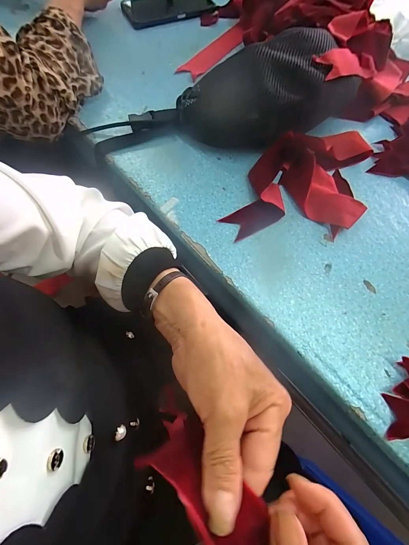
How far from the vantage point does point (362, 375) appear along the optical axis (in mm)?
270

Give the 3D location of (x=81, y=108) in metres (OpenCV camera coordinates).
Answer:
(-0.182, -0.243, 0.384)

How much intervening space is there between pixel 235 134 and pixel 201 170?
0.066 meters

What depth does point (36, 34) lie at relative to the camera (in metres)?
0.337

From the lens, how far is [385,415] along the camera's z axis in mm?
256

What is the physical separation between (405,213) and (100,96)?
468mm

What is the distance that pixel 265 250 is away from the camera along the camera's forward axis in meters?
0.318

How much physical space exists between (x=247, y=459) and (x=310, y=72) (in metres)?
0.418

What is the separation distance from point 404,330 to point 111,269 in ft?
1.050

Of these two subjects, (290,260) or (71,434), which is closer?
(71,434)

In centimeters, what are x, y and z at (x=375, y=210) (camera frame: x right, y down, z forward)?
(23.0, -8.3, 34.9)

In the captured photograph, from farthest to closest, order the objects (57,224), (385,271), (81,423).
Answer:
1. (385,271)
2. (57,224)
3. (81,423)

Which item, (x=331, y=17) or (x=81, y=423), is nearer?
(x=81, y=423)

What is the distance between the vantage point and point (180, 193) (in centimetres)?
34.0

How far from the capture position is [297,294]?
29.9 cm

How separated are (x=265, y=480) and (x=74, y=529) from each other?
0.208 metres

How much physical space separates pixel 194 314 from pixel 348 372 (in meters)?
0.194

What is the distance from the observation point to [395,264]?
0.322m

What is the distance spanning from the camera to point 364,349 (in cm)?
28.0

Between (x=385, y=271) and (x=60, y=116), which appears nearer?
(x=385, y=271)

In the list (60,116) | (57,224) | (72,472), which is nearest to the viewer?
(72,472)

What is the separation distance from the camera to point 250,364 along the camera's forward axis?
169 millimetres

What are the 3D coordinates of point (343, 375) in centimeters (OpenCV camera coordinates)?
(14.4, 10.7, 27.0)
